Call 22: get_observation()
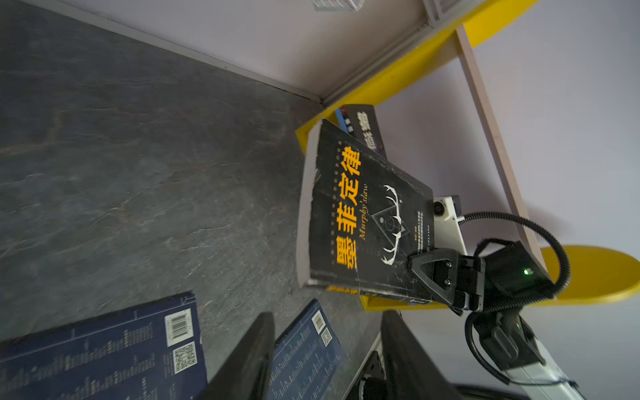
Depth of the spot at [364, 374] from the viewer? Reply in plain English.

Relative to the camera, the spot at [364, 374] sits at a depth of 542 mm.

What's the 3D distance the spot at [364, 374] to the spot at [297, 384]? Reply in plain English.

A straight line from the spot at [364, 374] to the spot at [297, 384] would be 226 mm long.

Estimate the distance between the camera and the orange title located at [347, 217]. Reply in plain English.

The orange title located at [347, 217] lies at roughly 208 mm from the camera.

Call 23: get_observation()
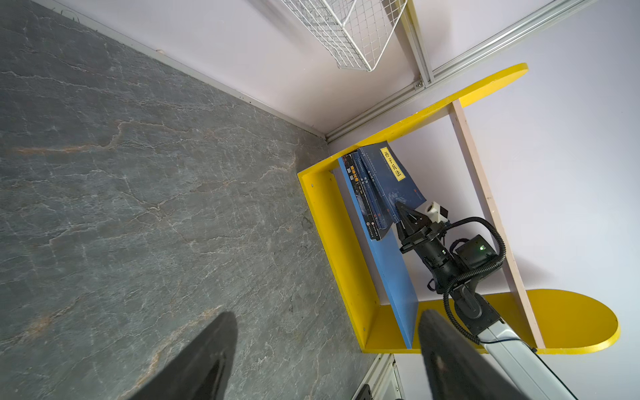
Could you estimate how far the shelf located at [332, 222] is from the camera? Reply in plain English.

The depth at the shelf located at [332, 222] is 699 mm.

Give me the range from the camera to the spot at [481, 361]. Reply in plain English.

Looking through the camera, the spot at [481, 361] is about 63 mm away.

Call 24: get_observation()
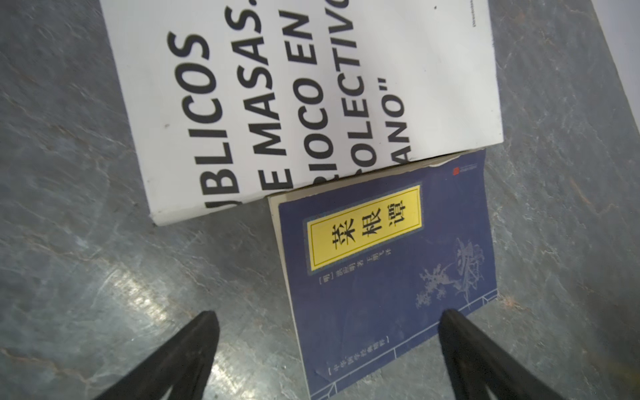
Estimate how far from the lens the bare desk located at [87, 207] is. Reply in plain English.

Along the camera's viewing axis, the bare desk located at [87, 207] is 114 mm out.

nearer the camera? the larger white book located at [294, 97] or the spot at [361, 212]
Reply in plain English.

Measured from the camera, the closer of the larger white book located at [294, 97] and the spot at [361, 212] is the larger white book located at [294, 97].

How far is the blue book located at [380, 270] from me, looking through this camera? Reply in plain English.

The range from the camera to the blue book located at [380, 270] is 158 mm.

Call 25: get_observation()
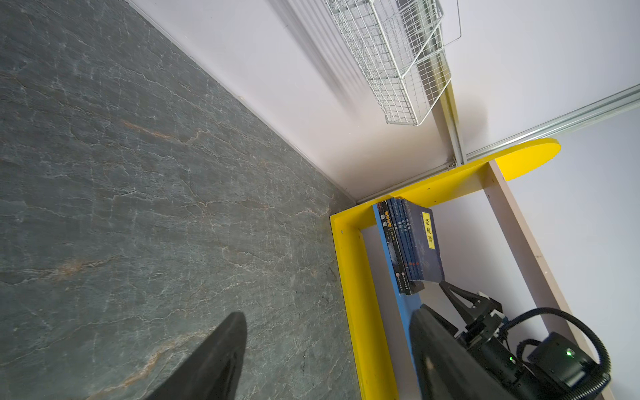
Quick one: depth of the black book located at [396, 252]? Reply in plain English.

The camera is separated from the black book located at [396, 252] by 512 mm.

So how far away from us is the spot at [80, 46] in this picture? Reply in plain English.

The camera's distance to the spot at [80, 46] comes out to 269 mm.

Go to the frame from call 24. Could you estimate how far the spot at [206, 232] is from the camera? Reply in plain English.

The distance between the lens and the spot at [206, 232] is 133 mm.

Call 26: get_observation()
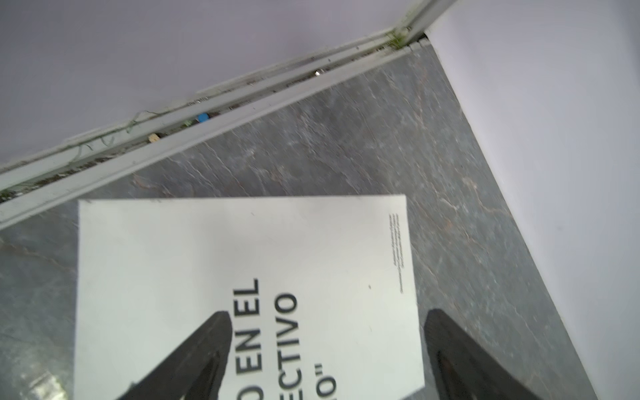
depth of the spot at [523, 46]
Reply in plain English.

The z-distance from the camera to the spot at [523, 46] is 308 mm.

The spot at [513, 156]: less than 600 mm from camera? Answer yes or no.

Yes

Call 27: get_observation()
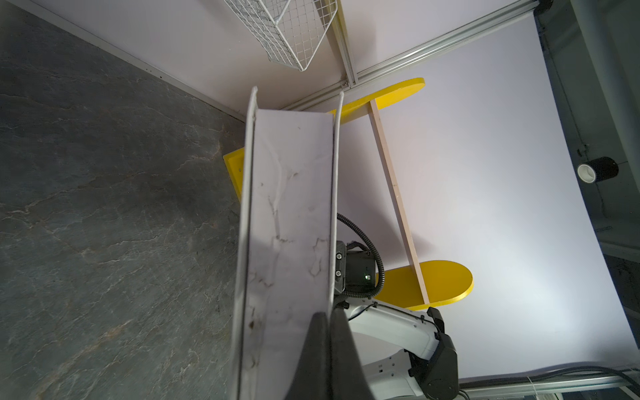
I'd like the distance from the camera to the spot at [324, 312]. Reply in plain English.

The spot at [324, 312] is at a depth of 89 mm.

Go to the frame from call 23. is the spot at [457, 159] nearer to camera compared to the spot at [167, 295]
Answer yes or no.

No

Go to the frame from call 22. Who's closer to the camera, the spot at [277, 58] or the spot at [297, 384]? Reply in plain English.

For the spot at [277, 58] versus the spot at [297, 384], closer to the camera is the spot at [297, 384].

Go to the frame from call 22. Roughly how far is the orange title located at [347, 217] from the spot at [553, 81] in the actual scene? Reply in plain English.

The distance of the orange title located at [347, 217] from the spot at [553, 81] is about 644 mm.

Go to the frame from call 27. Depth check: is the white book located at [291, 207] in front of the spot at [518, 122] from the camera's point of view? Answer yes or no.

Yes

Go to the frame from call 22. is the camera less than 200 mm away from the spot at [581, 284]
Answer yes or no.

No

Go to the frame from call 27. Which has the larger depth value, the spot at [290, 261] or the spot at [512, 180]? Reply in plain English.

As for the spot at [290, 261] and the spot at [512, 180], the farther away is the spot at [512, 180].

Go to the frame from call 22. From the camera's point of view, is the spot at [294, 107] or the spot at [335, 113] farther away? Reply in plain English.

When the spot at [335, 113] and the spot at [294, 107] are compared by camera distance, the farther is the spot at [294, 107].

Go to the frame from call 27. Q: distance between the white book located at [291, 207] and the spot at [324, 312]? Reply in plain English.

The 3D distance between the white book located at [291, 207] and the spot at [324, 312] comes to 41 mm.

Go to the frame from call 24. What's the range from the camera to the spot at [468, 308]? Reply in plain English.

From where the picture was taken, the spot at [468, 308] is about 195 mm away.

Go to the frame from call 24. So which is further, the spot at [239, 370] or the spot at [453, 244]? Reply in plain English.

Of the spot at [239, 370] and the spot at [453, 244], the more distant from the viewpoint is the spot at [453, 244].

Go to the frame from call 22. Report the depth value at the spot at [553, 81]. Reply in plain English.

The spot at [553, 81] has a depth from the camera of 512 mm.

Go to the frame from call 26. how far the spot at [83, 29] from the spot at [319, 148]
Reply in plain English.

The vector from the spot at [83, 29] to the spot at [319, 148] has a length of 171 mm.

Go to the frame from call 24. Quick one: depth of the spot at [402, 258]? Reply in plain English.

The estimated depth of the spot at [402, 258] from the camera is 166 mm.

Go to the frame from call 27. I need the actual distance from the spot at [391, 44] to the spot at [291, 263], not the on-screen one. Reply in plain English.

The vector from the spot at [391, 44] to the spot at [291, 263] has a length of 751 mm.

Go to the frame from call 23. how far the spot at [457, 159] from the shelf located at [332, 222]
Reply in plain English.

The segment joining the spot at [457, 159] and the shelf located at [332, 222] has a length of 411 mm.

